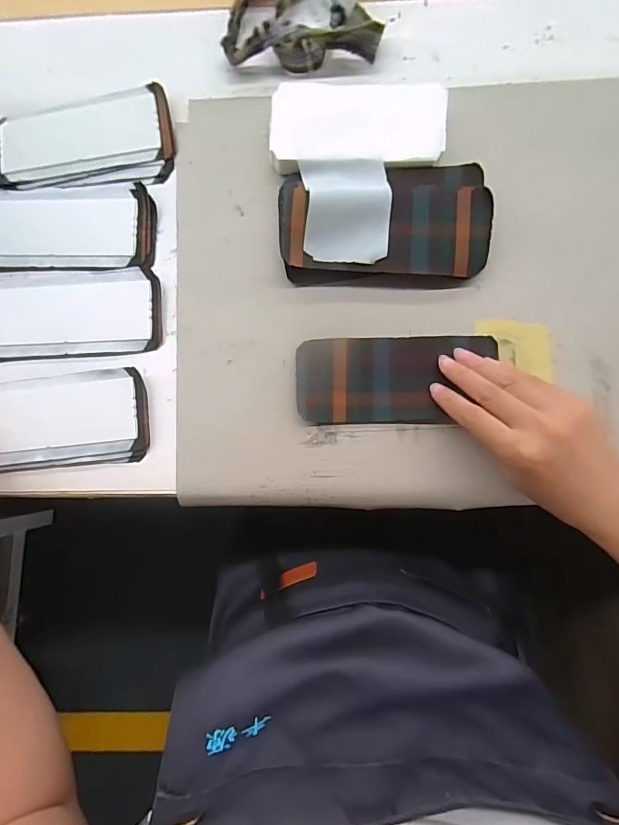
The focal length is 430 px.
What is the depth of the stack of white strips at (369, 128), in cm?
37.5
